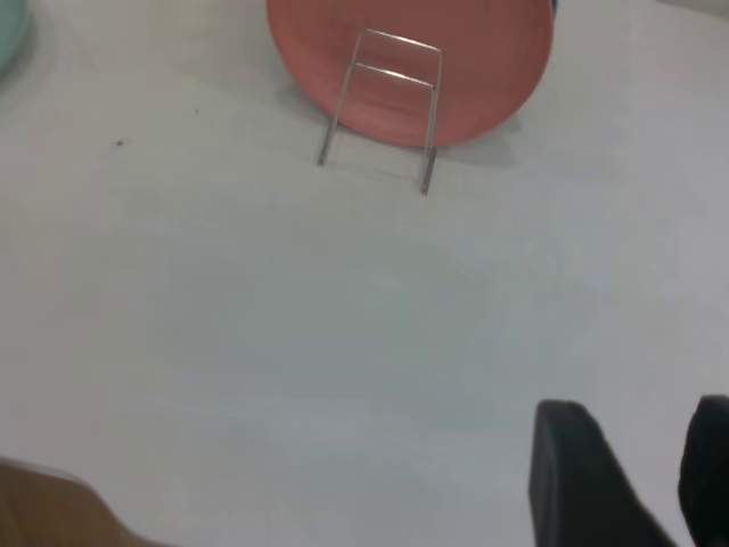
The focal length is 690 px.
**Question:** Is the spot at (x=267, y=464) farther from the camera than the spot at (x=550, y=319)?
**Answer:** No

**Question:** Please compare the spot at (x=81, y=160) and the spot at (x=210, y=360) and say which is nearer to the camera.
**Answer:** The spot at (x=210, y=360)

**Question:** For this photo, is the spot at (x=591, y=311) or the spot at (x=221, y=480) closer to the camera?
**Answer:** The spot at (x=221, y=480)

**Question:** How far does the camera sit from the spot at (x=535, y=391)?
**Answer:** 46.7 cm

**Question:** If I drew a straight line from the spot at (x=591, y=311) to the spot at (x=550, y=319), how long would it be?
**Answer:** 3.3 cm

